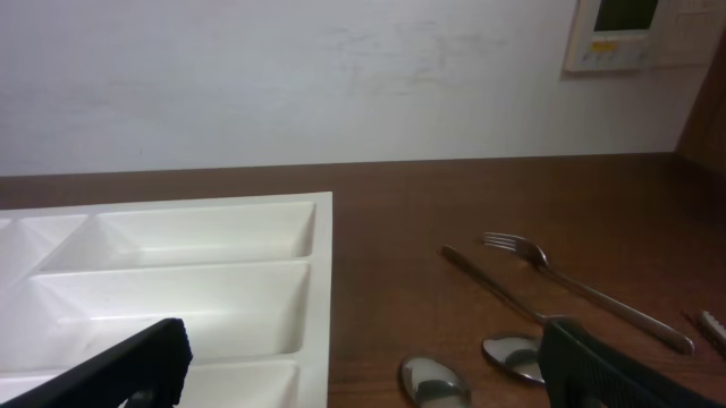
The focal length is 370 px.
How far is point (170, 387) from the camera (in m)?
0.09
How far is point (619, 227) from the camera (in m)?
0.43
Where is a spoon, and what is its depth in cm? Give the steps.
Location: (437, 389)
Edge pixels: (402, 381), (464, 381)
Span in the image = 464 − 402 = 62 px
True span ≈ 4.6 cm
Distance = focal length × true span / span in the image = 370 × 4.6 / 62 = 27.5 cm
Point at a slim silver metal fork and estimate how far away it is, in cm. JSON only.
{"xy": [515, 244], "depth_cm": 40.7}
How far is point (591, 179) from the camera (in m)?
0.54
